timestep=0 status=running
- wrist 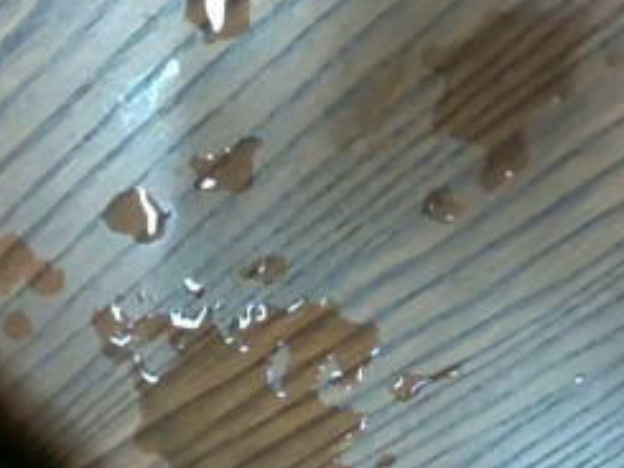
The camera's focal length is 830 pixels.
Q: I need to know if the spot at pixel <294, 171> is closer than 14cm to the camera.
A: no
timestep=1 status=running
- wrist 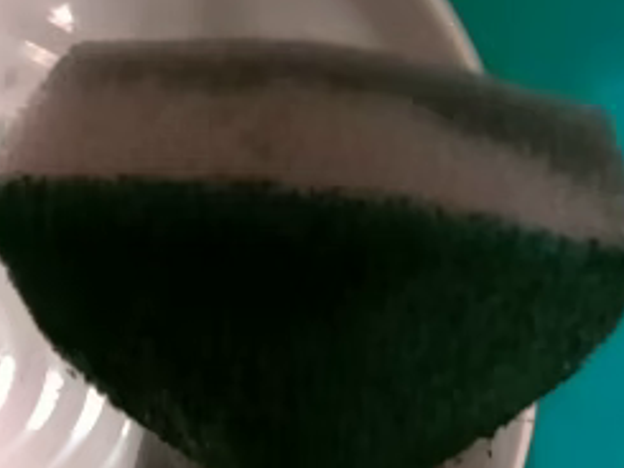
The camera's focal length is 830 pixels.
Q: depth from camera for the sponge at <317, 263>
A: roughly 6.7cm
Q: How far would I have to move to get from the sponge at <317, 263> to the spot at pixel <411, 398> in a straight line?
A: roughly 1.6cm
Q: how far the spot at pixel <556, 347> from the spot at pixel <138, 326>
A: roughly 3.7cm
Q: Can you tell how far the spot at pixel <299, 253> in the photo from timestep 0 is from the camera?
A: roughly 23.8cm
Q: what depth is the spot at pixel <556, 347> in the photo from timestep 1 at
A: roughly 7.4cm
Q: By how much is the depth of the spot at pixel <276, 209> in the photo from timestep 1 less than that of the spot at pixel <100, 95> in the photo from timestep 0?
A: 16.0cm
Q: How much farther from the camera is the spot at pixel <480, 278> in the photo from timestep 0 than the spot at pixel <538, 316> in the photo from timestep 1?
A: 16.8cm
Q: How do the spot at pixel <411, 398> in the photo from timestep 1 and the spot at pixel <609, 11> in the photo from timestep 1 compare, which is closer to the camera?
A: the spot at pixel <411, 398> in the photo from timestep 1
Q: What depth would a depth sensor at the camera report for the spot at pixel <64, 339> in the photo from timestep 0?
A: roughly 24.7cm
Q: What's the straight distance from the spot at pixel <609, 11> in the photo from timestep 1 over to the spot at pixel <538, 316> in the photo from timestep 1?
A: roughly 6.6cm
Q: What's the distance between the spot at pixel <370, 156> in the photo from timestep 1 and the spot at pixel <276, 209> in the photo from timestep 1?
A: roughly 0.9cm
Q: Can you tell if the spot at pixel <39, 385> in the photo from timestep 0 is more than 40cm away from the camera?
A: no
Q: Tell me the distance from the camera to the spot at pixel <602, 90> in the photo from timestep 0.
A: roughly 22.5cm
